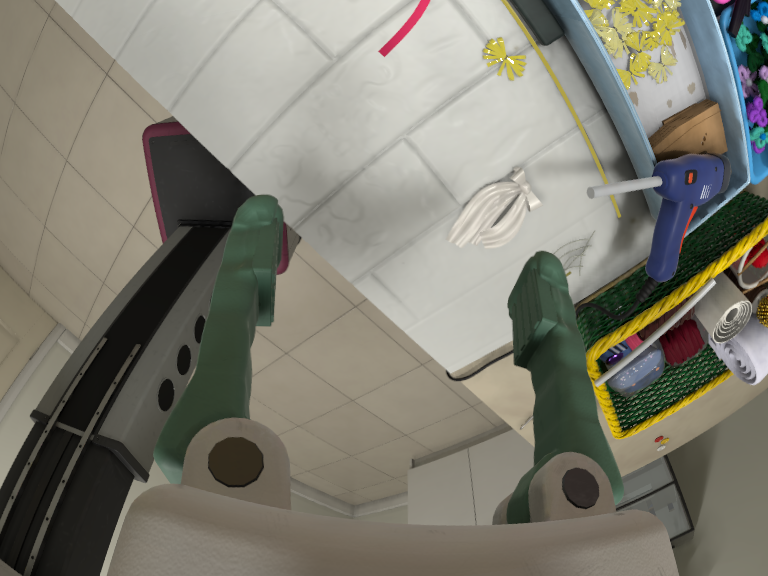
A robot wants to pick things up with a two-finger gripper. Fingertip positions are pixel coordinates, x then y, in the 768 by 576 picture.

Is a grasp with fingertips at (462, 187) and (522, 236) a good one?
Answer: Yes

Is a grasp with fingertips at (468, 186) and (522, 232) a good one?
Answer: Yes

